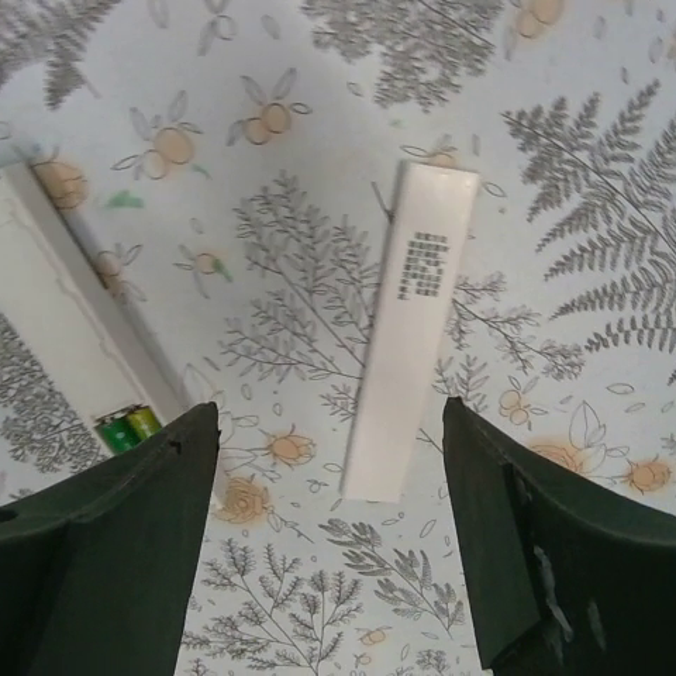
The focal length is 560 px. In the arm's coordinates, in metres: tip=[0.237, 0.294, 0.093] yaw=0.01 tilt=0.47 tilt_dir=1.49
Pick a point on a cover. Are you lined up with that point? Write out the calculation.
Cover: at (410, 338)
Spot straight below the gripper: (323, 315)
Offset right in the picture ≈ 0.035 m
Offset up in the picture ≈ -0.010 m
Picture right, in the arm's axes = (cos(yaw), sin(yaw)) = (cos(0.01), sin(0.01)) = (1.000, 0.010)
Picture up, in the arm's axes = (-sin(yaw), cos(yaw)) = (-0.010, 1.000)
Move = offset right × picture right + offset up × picture up = 0.035 × (1.000, 0.010) + (-0.010) × (-0.010, 1.000) = (0.035, -0.010) m
Goal = tip + move = (0.237, 0.294) + (0.035, -0.010) = (0.272, 0.284) m
Distance to move = √(0.035² + (-0.010)²) = 0.036 m
Lined up (within 0.02 m)? 0.036 ≥ 0.02, so no
